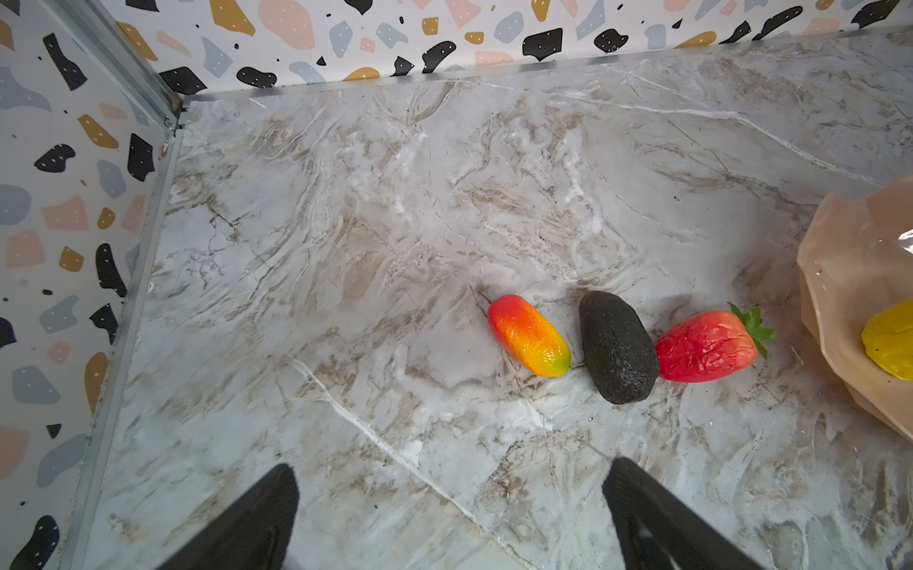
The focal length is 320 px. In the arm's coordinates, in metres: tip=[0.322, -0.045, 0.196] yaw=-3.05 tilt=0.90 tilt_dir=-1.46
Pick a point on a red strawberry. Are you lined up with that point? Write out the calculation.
Red strawberry: at (714, 343)
Going straight down, the gripper lands at: (451, 464)
Error right in the picture ≈ 0.212 m
Error up in the picture ≈ 0.082 m
Picture right, in the arm's axes = (cos(yaw), sin(yaw)) = (cos(-3.05), sin(-3.05)) = (-0.996, -0.091)
Picture up, in the arm's axes = (-sin(yaw), cos(yaw)) = (0.091, -0.996)
Move = error right × picture right + error up × picture up = 0.212 × (-0.996, -0.091) + 0.082 × (0.091, -0.996) = (-0.204, -0.101) m
New position = tip + move = (0.322, -0.045) + (-0.204, -0.101) = (0.118, -0.146) m
Length of the move = √((-0.204)² + (-0.101)²) = 0.228 m
Lined up (within 0.02 m)? 0.228 ≥ 0.02, so no
